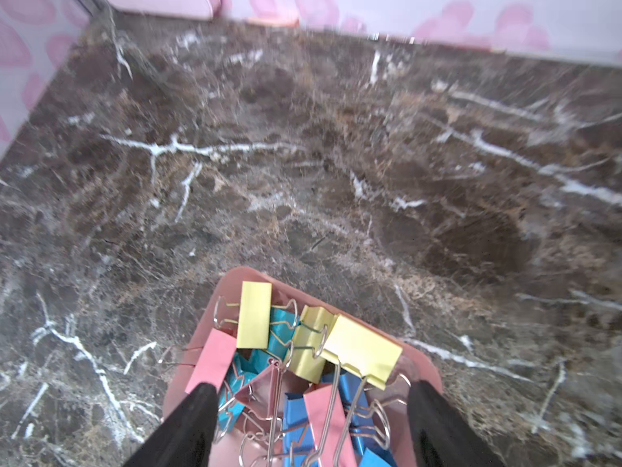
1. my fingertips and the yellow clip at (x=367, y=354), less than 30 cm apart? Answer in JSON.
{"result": true}
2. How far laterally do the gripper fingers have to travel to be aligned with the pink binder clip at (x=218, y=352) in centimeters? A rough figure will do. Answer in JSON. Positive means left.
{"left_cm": 7}
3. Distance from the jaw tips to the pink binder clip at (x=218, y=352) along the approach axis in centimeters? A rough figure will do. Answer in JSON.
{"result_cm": 10}
